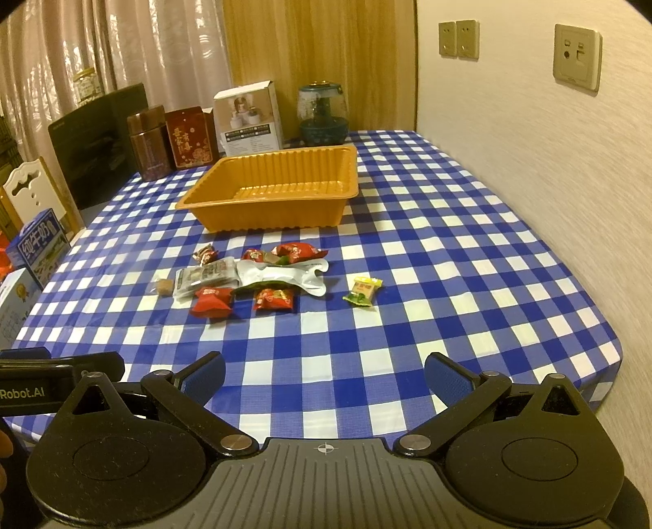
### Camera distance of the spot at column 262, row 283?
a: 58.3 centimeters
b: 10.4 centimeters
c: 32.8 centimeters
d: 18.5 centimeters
c

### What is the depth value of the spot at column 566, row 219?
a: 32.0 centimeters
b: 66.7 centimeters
a

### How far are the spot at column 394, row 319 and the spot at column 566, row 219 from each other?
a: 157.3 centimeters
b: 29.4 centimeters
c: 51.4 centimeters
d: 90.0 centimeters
b

